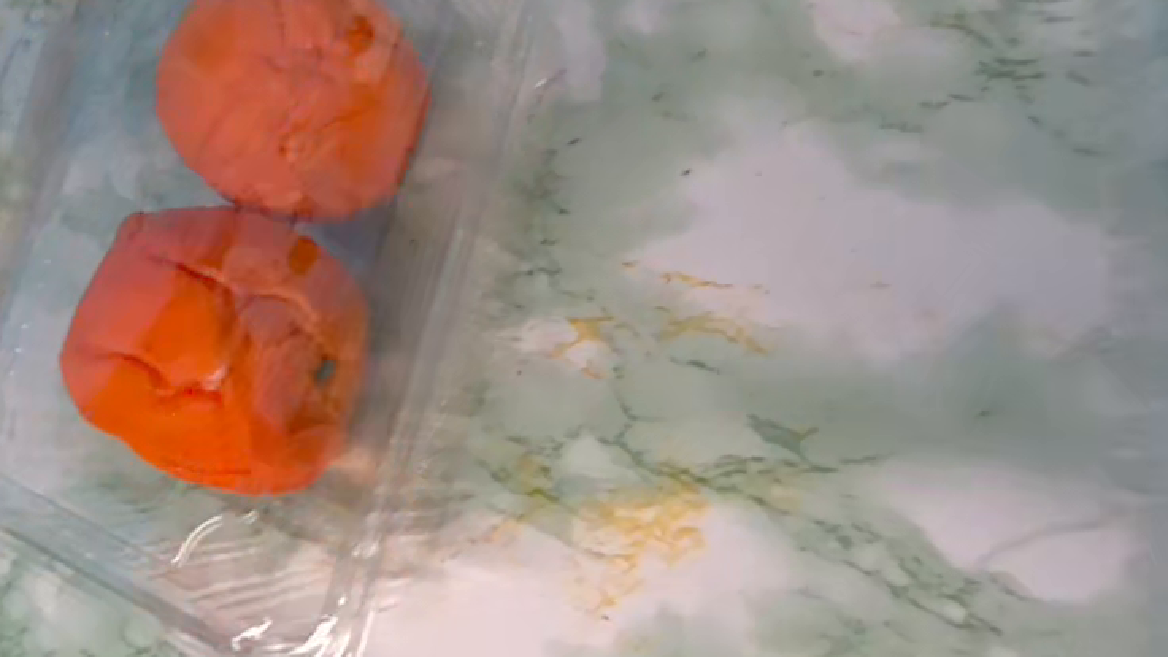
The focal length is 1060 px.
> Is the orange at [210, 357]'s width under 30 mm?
No
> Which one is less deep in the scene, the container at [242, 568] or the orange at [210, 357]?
The orange
